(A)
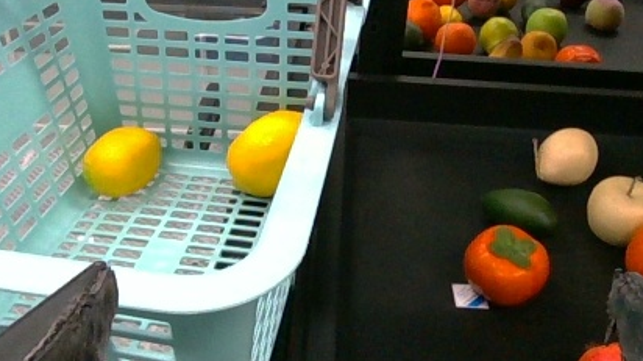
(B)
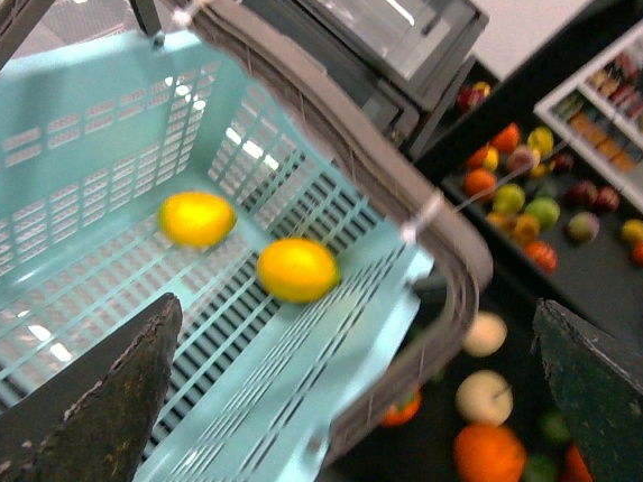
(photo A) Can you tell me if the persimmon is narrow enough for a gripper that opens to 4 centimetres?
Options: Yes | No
No
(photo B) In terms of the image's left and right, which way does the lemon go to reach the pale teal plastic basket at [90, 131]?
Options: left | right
left
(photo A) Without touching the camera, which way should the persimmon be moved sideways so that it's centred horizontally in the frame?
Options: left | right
left
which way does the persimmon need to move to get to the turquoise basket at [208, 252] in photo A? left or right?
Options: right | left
left
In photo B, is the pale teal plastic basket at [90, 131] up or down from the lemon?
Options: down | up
up
